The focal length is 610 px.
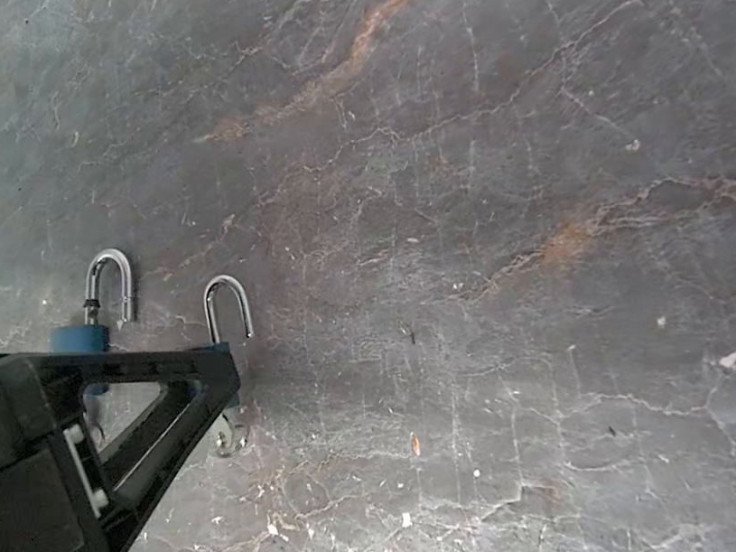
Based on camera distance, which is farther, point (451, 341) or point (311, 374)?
point (311, 374)

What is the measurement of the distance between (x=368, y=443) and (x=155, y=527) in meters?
0.130

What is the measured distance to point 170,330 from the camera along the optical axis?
0.958ft

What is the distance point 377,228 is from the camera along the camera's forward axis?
0.754ft

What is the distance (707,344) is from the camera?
0.535ft

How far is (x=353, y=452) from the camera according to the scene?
22.4cm

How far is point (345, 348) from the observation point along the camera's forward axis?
0.231 meters

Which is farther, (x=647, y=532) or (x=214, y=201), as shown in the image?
(x=214, y=201)

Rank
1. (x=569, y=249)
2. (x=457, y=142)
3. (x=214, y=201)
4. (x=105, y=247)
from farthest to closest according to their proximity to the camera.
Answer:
(x=105, y=247)
(x=214, y=201)
(x=457, y=142)
(x=569, y=249)

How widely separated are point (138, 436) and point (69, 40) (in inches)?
10.15

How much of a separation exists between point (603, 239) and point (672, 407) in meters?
0.049

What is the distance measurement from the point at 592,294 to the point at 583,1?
0.282 ft

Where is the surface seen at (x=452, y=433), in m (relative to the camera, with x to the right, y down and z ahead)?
(0.029, 0.050, 0.202)

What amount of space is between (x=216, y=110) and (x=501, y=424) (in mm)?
189

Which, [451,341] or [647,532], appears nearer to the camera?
[647,532]

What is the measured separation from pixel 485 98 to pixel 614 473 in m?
0.121

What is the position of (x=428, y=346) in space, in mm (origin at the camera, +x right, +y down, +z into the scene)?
(21, 24, 211)

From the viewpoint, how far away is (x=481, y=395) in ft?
0.649

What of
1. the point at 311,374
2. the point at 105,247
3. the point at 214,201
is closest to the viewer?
the point at 311,374

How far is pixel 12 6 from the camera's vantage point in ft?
1.375

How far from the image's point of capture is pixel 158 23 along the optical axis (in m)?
0.322

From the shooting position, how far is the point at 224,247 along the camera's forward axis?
277 millimetres

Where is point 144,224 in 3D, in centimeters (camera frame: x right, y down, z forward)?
(-11.3, -2.3, 31.2)
